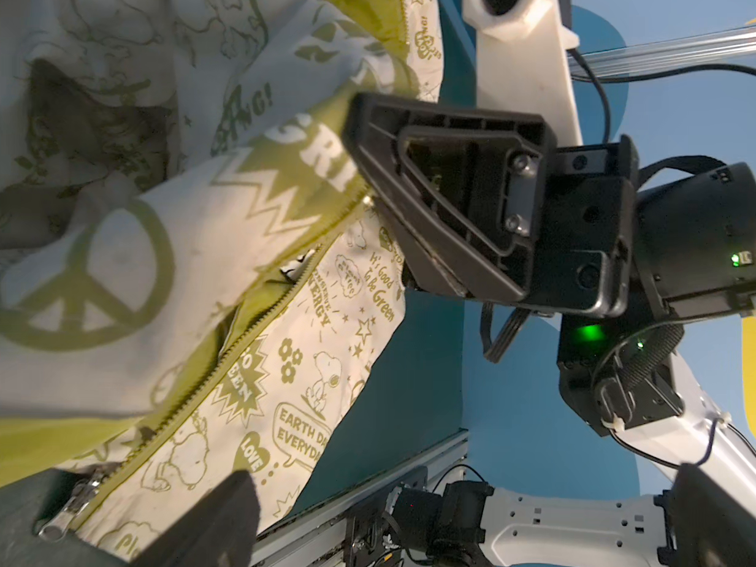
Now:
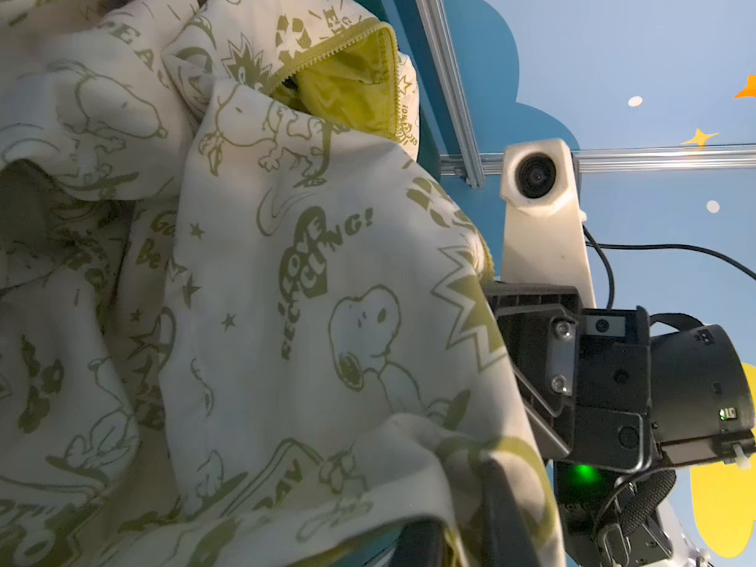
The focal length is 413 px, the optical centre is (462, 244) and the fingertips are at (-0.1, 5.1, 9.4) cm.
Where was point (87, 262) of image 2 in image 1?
[136, 170]
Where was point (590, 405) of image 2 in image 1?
[553, 247]
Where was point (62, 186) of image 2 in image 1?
[88, 92]
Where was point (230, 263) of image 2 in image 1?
[206, 143]
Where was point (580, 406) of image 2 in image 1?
[542, 248]
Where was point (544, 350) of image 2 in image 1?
[499, 188]
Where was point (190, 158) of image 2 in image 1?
[174, 54]
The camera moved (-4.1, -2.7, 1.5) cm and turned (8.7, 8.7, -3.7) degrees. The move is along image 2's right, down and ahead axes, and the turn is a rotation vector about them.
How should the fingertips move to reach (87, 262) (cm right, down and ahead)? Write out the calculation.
Match in image 1: (136, 170)
Lens distortion: small, but non-square pixels can throw off triangulation
Depth by eye ≈ 18.6 cm
Right of the camera = (x - centre x) · depth / focal length = (87 - 462) · 18.6 / 413 = -16.9 cm
Down from the camera = (y - centre y) · depth / focal length = (262 - 244) · 18.6 / 413 = 0.8 cm
From the fingertips = (right, down, depth) - fingertips = (-16.9, 0.8, 18.6) - (-0.1, 5.1, 9.4) = (-16.8, -4.3, 9.2) cm
If I closed now, would that point be between the fingertips? no
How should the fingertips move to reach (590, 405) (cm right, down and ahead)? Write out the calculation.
Match in image 1: (553, 247)
Lens distortion: small
Without the rotation = (553, 247) rotated by (-8.7, -8.7, 3.7) degrees = (487, 313)
Parallax in x = 487 - 590 = -103 px
Pixels from centre = 487 - 462 = 25 px
Depth = (focal length · move right - pixels from centre · move ahead) / parallax = (413 · (-4.1) - 25 · 1.5) / (-103) = (-1693.3 - 37.5) / (-103) = -1730.8 / (-103) = 16.8 cm
Right of the camera ≈ 5.2 cm
Down from the camera ≈ 6.1 cm
From the fingertips = (right, down, depth) - fingertips = (5.2, 6.1, 16.8) - (-0.1, 5.1, 9.4) = (5.3, 1.0, 7.4) cm
If I closed now, would that point be between the fingertips? no
